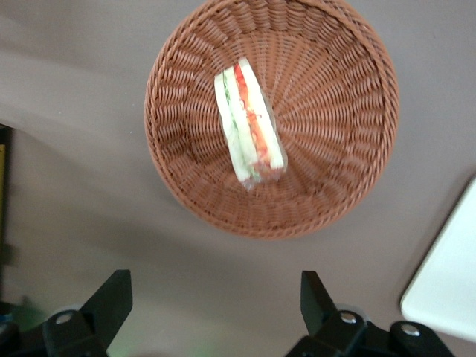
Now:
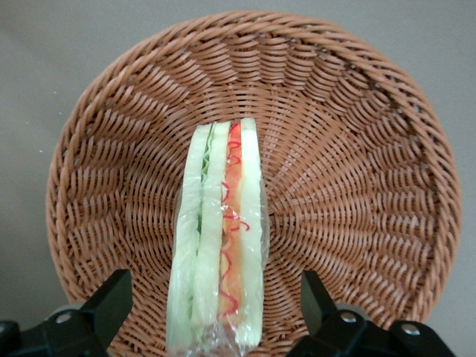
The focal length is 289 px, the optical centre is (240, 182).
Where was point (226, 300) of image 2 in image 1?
[261, 151]
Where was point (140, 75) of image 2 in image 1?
[173, 59]
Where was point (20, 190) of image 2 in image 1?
[128, 160]
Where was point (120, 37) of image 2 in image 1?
[149, 42]
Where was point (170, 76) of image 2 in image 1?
[189, 53]
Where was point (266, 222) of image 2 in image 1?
[271, 112]
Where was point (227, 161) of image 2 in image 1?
[238, 87]
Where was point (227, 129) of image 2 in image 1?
[232, 70]
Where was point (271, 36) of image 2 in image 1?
[237, 3]
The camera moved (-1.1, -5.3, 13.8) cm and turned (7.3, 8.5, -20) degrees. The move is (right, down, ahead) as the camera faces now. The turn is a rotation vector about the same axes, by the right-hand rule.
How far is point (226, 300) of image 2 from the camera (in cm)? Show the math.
Same point in image 1: (261, 151)
Lens distortion: small
Corrected for the turn = (261, 151) rotated by (-7.3, -8.5, 20) degrees = (222, 189)
Shift in y = 189 − 300 = -111 px
Pixels from centre = 189 − 182 = 7 px
Depth = (focal length × move down − pixels from centre × move ahead) / shift = (289 × (-5.3) − 7 × 13.8) / (-111) = (-1531.7 − 96.6) / (-111) = -1628.3 / (-111) = 14.7 cm
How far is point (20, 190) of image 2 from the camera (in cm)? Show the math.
Same point in image 1: (128, 160)
Lens distortion: small
Corrected for the turn = (128, 160) rotated by (-7.3, -8.5, 20) degrees = (87, 149)
Shift in x = 87 − 20 = 67 px
Pixels from centre = 87 − 240 = -153 px
Depth = (focal length × move right − pixels from centre × move ahead) / shift = (289 × (-1.1) − (-153) × 13.8) / 67 = (-317.9 − (-2111.4)) / 67 = 1793.5 / 67 = 26.8 cm
